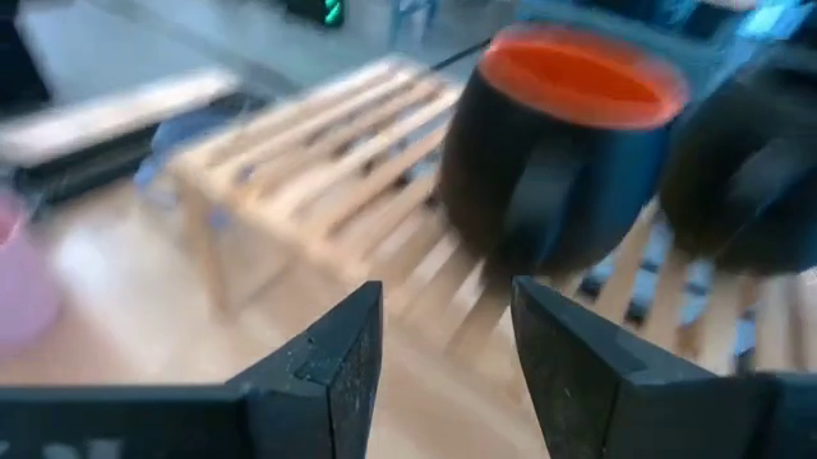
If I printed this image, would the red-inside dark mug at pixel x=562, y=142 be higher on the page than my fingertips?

Yes.

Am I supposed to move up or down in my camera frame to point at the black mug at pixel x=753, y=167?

Up.

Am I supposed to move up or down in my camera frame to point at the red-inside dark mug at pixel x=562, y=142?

Up.

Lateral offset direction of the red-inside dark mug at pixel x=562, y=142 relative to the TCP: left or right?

Right.

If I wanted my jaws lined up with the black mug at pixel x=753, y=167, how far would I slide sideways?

Right 5.8 inches.

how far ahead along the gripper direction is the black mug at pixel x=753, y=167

3.6 inches.

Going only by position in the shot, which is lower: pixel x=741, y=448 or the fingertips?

Pixel x=741, y=448.

